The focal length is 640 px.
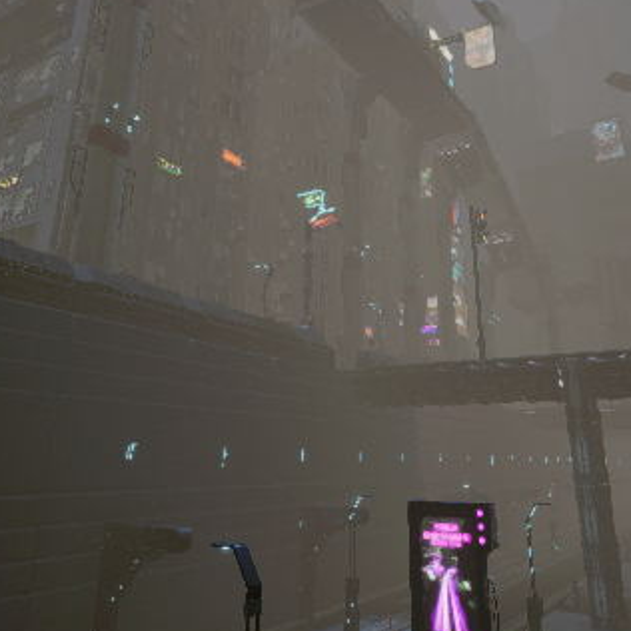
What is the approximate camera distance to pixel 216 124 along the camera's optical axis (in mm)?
46433

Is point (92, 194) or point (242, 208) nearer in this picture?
point (92, 194)

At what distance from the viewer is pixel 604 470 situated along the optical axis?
112ft

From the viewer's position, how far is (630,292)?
252 feet

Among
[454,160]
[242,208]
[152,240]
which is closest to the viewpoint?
[152,240]

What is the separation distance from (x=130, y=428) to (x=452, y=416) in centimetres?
3238

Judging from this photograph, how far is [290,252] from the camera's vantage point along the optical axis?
186 feet

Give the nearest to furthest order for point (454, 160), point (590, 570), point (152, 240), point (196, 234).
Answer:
point (590, 570) → point (152, 240) → point (196, 234) → point (454, 160)

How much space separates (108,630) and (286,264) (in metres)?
36.8

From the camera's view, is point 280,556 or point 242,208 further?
point 242,208

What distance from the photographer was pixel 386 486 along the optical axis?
4188cm

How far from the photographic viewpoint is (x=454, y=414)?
5270cm

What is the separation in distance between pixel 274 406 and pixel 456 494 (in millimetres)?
20936

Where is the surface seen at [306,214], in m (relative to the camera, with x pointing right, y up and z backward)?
(-0.80, 9.28, -56.36)

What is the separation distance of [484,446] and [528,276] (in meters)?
29.0

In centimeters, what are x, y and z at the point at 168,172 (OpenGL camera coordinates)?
(-977, 968, -4170)

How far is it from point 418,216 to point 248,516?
51937mm

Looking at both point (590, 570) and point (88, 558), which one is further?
point (590, 570)

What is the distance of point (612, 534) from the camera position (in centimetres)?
3356

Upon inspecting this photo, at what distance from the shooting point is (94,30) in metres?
37.2

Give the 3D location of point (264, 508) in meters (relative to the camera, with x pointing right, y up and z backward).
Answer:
(-2.35, -8.65, -31.68)

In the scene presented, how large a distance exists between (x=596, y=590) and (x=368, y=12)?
38205 mm

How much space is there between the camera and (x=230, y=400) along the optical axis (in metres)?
30.2
